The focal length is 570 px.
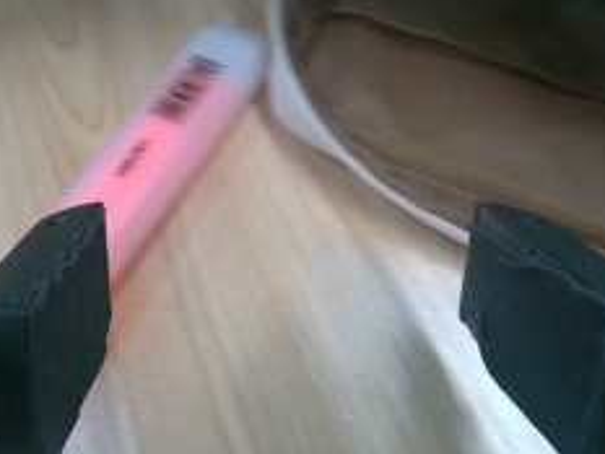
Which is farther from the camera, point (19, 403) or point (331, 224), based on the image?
point (331, 224)

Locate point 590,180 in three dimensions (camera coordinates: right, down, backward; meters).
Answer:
(0.066, -0.011, -0.138)

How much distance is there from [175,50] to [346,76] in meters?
0.060

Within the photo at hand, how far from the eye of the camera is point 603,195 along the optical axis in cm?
13.6

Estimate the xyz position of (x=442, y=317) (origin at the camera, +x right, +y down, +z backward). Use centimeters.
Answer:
(3.1, 2.0, -13.3)

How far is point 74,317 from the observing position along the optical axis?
7.6 cm

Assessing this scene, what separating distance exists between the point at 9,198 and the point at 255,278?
0.255 ft

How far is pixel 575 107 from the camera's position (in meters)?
0.147

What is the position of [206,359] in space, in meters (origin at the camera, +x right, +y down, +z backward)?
(-0.023, 0.031, -0.131)

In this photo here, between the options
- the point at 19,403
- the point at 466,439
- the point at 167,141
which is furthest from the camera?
the point at 167,141

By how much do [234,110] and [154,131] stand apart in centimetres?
2.5

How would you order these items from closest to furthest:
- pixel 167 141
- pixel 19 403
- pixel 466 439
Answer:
pixel 19 403 → pixel 466 439 → pixel 167 141

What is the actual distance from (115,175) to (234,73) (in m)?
0.045

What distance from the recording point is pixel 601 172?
0.139m

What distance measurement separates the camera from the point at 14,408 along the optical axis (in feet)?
0.209

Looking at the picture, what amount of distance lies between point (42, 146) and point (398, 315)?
0.113 meters

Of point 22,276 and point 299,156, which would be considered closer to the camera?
point 22,276

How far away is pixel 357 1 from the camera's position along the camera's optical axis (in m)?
0.161

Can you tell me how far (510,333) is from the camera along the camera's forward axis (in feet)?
0.291

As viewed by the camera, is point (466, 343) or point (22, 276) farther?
point (466, 343)

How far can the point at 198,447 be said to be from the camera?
122 mm

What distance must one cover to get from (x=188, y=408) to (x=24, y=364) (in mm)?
68

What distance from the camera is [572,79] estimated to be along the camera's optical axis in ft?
0.490
